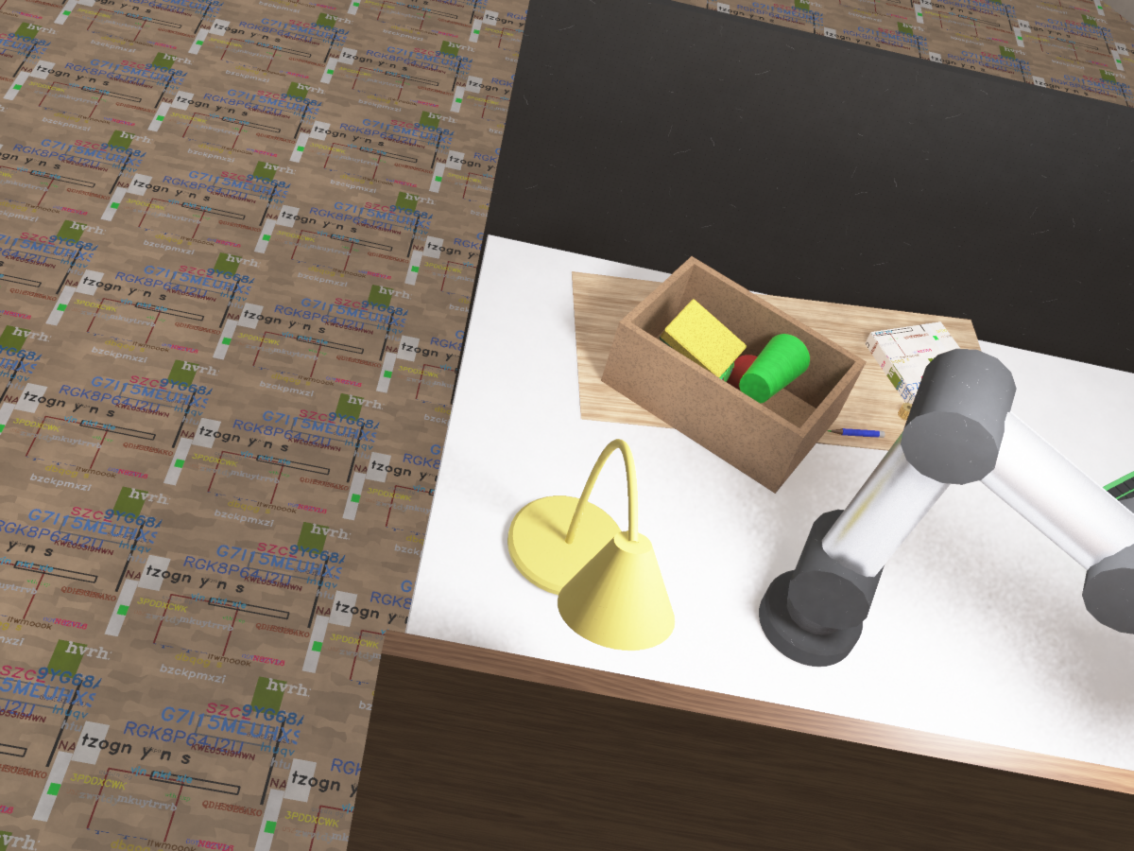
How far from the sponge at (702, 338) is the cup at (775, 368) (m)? 0.11 meters
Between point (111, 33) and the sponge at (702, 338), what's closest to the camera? the sponge at (702, 338)
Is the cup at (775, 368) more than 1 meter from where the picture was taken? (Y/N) Y
